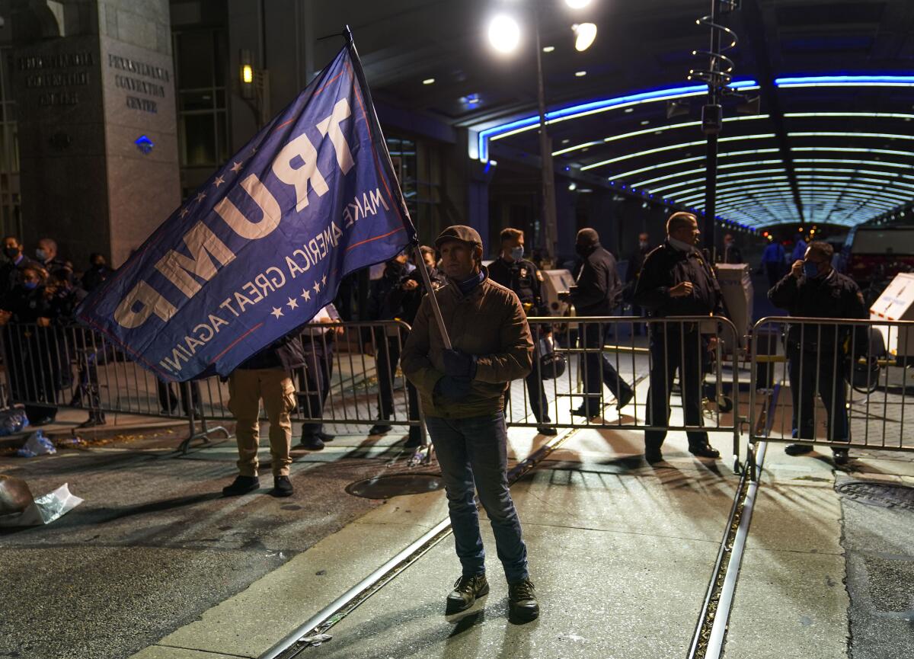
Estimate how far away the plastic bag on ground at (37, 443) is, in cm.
830.5
